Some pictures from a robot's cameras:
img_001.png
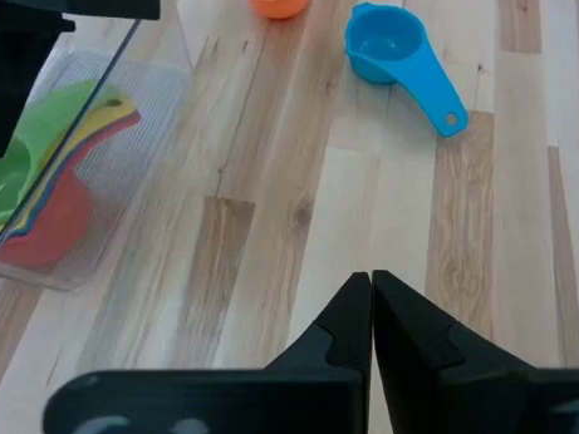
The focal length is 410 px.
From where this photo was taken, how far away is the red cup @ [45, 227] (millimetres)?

272 mm

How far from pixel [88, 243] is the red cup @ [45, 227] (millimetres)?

44 mm

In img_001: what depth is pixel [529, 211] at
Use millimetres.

289 mm

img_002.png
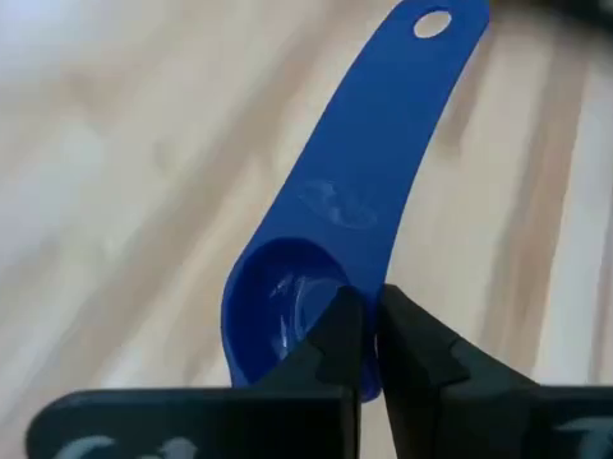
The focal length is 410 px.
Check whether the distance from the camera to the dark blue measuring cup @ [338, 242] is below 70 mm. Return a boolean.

false

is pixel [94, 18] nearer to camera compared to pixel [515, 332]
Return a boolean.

false

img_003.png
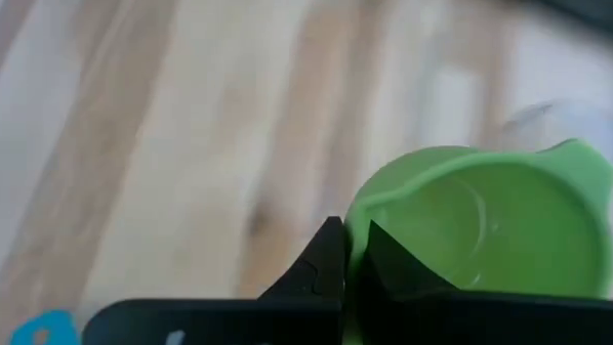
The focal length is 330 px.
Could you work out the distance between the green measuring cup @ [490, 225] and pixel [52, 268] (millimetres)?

236 mm

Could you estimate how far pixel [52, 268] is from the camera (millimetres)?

196 mm

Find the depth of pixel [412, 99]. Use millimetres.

285 mm

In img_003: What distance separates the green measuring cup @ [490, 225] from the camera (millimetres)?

131 mm

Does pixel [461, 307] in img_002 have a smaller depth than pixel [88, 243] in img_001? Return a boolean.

true

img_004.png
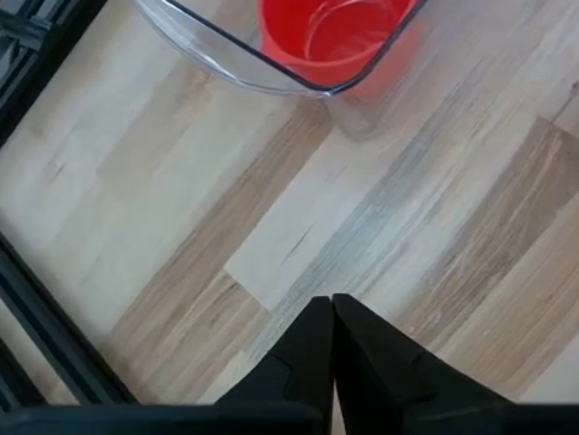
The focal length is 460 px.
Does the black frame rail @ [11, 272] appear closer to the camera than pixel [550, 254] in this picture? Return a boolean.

false

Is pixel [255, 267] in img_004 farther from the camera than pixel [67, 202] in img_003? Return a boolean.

true

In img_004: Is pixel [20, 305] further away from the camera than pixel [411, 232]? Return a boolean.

true

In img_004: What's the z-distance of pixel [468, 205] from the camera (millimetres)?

254 mm

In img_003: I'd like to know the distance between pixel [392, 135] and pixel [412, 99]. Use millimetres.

40 mm

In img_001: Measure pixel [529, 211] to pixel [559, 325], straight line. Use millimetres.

85 mm

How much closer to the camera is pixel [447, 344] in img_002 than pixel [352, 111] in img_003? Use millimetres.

197 mm

